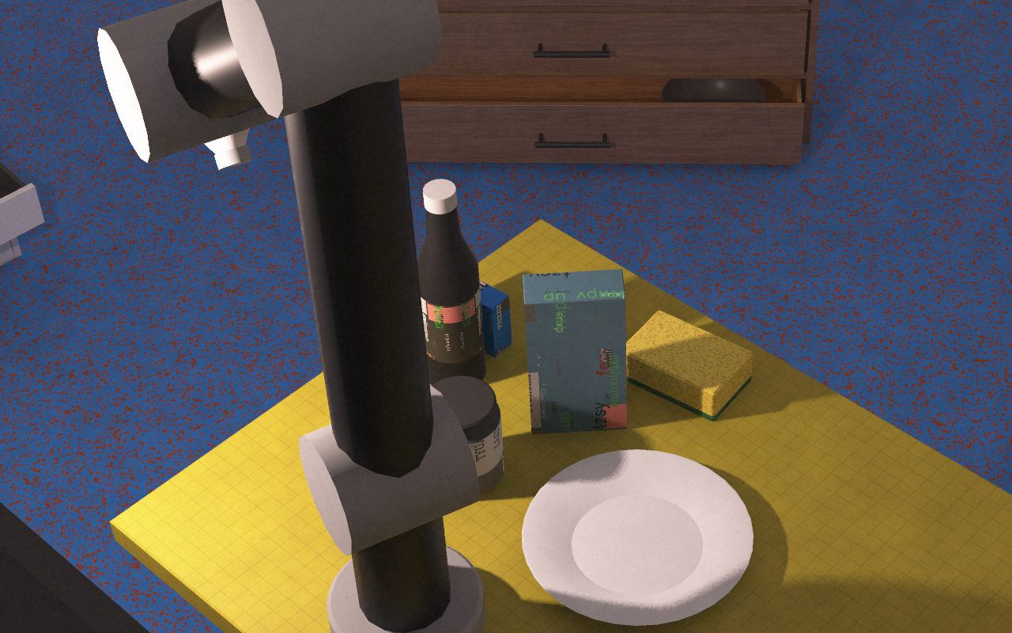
the plate at x=637, y=537 camera depth:
1.77 m
camera range to the box at x=576, y=350:
1.80 m
nearer of the point at x=135, y=289 and the sponge at x=687, y=365:
The sponge at x=687, y=365
3D dist the sponge at x=687, y=365 to the box at x=576, y=350:
0.13 m
